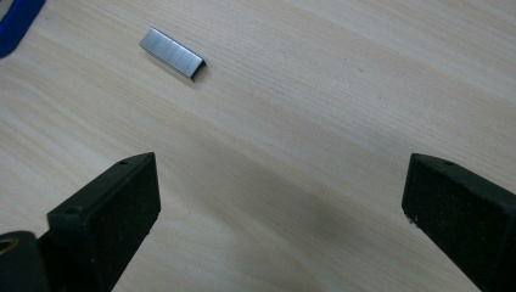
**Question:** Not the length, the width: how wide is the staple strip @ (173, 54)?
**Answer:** Approximately 1.2cm.

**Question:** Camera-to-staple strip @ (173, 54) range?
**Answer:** That's 14.1cm.

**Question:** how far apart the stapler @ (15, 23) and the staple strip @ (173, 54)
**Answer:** roughly 9.6cm

